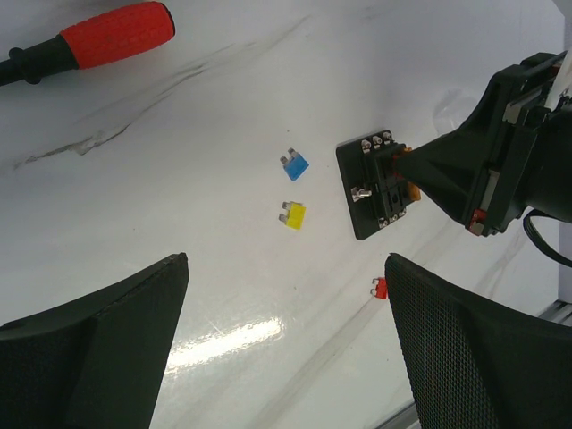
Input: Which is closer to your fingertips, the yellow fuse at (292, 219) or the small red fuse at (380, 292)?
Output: the yellow fuse
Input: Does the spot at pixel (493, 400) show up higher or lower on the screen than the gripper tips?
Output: lower
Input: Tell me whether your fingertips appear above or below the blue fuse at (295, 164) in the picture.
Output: below
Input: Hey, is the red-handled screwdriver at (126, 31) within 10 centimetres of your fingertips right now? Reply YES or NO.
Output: NO
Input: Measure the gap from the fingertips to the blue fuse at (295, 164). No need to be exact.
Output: 13 centimetres
